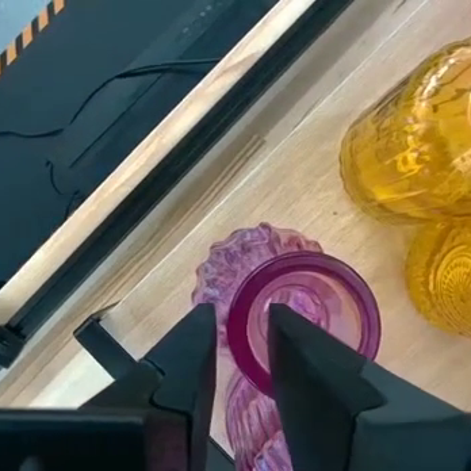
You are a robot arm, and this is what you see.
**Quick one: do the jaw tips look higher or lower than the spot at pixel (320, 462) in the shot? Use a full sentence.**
The jaw tips are higher in the shot.

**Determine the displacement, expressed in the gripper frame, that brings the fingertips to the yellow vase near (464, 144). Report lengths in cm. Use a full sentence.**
Using the gripper's own axes, the move from the fingertips to the yellow vase near (464, 144) is 7.0 cm right, 3.9 cm up and 4.2 cm forward.

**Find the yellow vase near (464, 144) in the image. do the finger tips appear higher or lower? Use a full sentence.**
In the image, the finger tips appear lower than the yellow vase near (464, 144).

